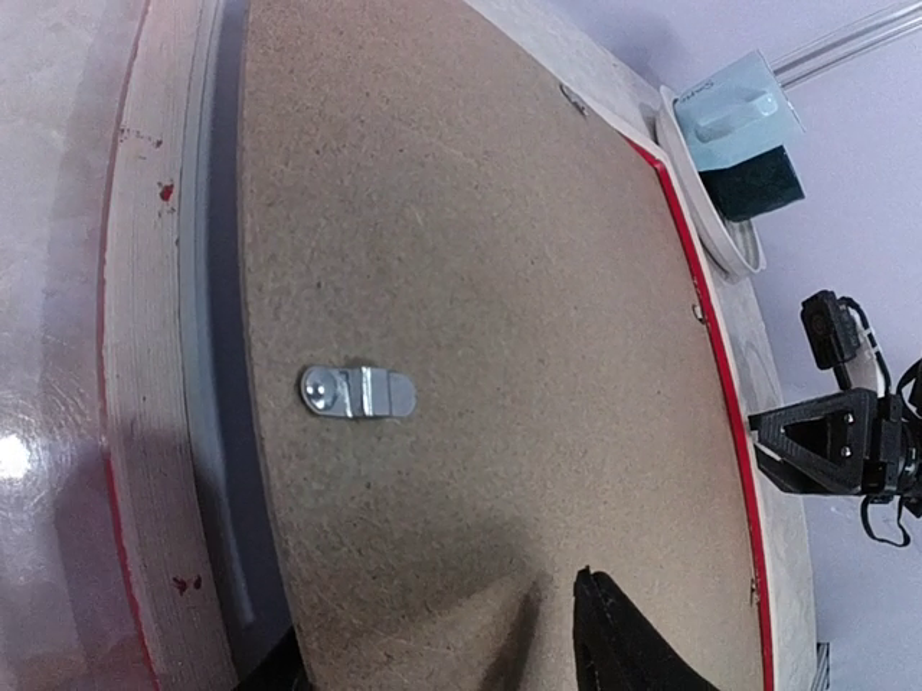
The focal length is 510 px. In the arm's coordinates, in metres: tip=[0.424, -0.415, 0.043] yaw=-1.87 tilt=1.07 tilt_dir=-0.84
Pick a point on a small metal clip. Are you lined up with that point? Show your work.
Small metal clip: at (360, 392)
Spot straight below the gripper: (464, 597)
Error right in the picture ~ -0.025 m
Error up in the picture ~ 0.039 m
Picture right, in the arm's axes = (cos(yaw), sin(yaw)) = (cos(-1.87), sin(-1.87)) = (-0.295, -0.956)
Picture up, in the arm's axes = (-sin(yaw), cos(yaw)) = (0.956, -0.295)
Move = error right * picture right + error up * picture up = -0.025 * (-0.295, -0.956) + 0.039 * (0.956, -0.295) = (0.045, 0.012) m
Target = tip + move = (0.424, -0.415) + (0.045, 0.012) = (0.469, -0.403) m
Length of the move = sqrt(0.045**2 + 0.012**2) = 0.047 m
Lined up (within 0.02 m)? 0.047 >= 0.02, so no
